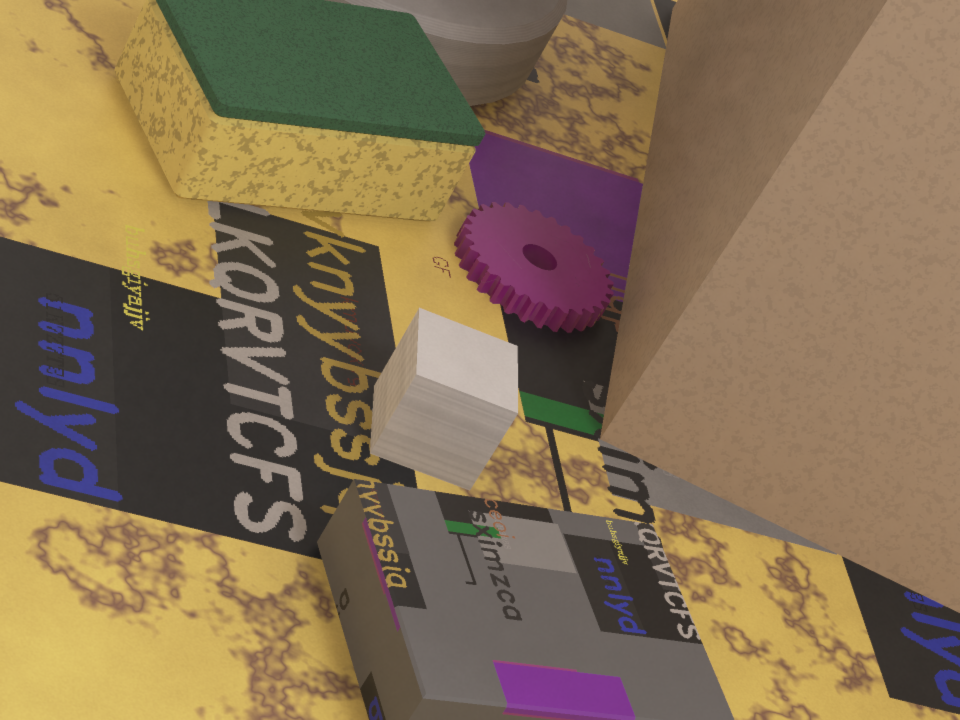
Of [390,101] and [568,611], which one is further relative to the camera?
[390,101]

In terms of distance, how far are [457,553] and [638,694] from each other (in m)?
0.058

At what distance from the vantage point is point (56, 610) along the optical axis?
61.0cm

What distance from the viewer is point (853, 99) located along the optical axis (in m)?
0.693

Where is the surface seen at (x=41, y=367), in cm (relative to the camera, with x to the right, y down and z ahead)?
(-11.6, 0.2, 67.4)

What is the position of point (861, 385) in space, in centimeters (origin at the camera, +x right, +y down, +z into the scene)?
(11.1, 0.7, 74.3)

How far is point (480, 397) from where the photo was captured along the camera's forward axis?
69.9 cm

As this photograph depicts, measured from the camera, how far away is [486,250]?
31.56 inches

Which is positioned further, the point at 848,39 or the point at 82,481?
the point at 848,39

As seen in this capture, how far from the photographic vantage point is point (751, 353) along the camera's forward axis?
2.436 feet

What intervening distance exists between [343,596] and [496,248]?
185 millimetres

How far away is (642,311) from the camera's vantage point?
79.4cm

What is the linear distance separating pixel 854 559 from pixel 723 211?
4.60 inches

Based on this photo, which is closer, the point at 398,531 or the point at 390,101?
the point at 398,531

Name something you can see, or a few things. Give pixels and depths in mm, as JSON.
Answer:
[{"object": "sponge", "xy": [298, 106], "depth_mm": 755}]

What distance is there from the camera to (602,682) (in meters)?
0.640

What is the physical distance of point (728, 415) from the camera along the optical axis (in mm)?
755

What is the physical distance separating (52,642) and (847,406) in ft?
0.856
